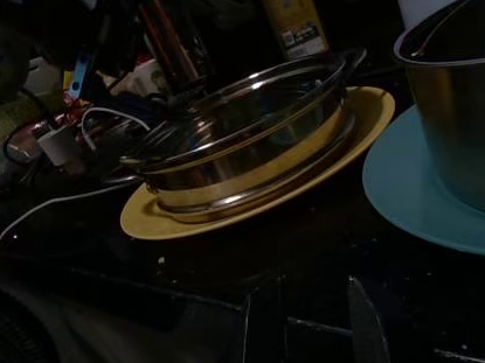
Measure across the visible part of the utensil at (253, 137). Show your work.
Physical size ≈ 13.6 cm
Edge pixels: (155, 191), (344, 89)
Apparent size = √((344 - 155)² + (191 - 89)²) = 215 px
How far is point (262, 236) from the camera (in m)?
0.265
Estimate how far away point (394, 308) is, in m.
0.086
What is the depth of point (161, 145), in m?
0.359
